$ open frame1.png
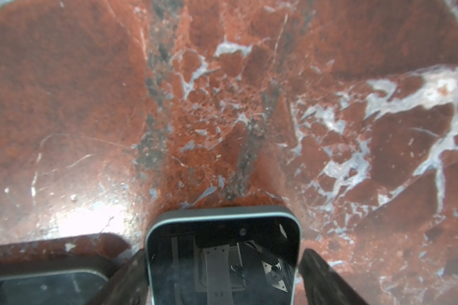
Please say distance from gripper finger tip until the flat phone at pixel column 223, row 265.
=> About 3 mm.
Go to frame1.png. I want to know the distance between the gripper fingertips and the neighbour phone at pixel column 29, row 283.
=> The gap is 82 mm.
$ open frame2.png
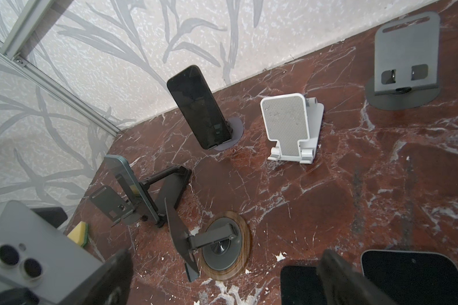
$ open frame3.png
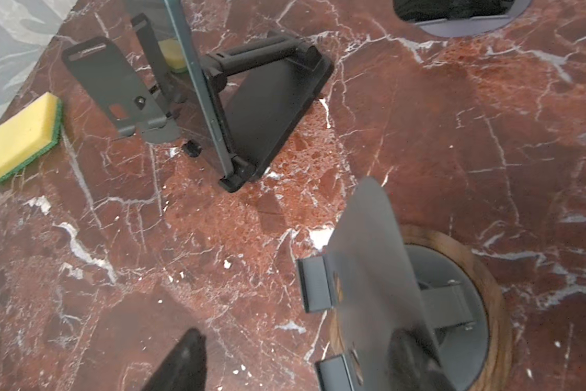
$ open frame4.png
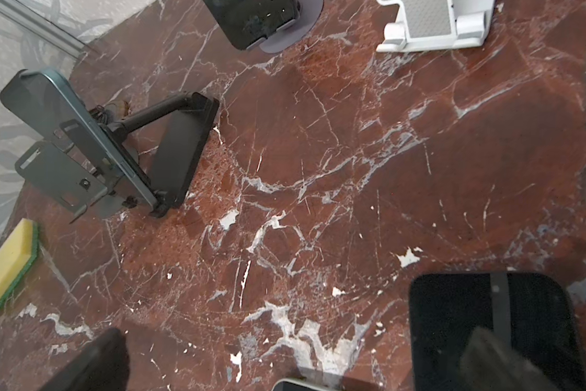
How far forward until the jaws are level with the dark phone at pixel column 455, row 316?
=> 58 mm or so.
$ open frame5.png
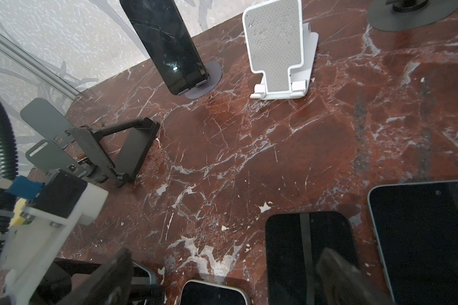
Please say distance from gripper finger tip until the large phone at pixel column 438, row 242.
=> Something like 150 mm.
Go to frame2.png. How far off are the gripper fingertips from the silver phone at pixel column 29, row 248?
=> 152 mm away.
